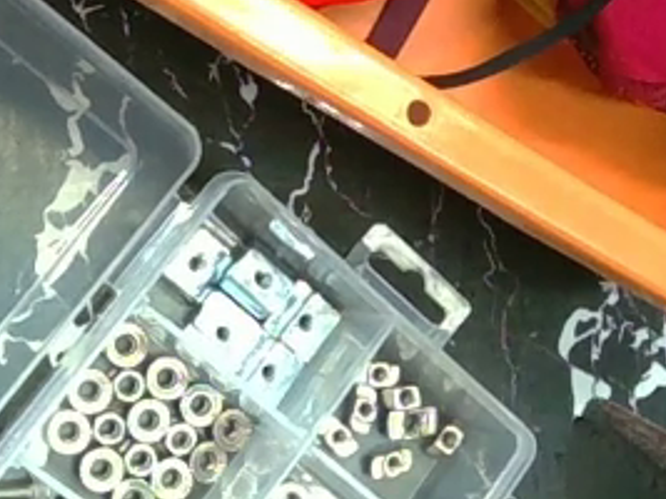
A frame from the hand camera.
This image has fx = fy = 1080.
Taking depth into account, what's the distance between the surface at 569,160 and the surface at 462,260 (cm)? Format: JSON
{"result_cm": 5.3}
Taking depth into account, what's the distance between the surface at 313,477 and the surface at 170,370 (cm)? Format: JSON
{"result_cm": 6.1}
Taking depth into account, what's the distance between the surface at 103,218 and the surface at 582,195 (cm)? Format: JSON
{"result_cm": 14.2}
Estimate depth: the surface at 582,195. (in cm) Format: JSON
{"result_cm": 26.4}
Is the surface at 103,218 nearer to the camera than the surface at 512,268, or the other way round? Format: JSON
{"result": "surface at 103,218"}
For this image, determine the depth of the surface at 170,370. (in cm) Format: JSON
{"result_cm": 32.6}
Range to the surface at 569,160 (cm)? Format: JSON
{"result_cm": 38.6}
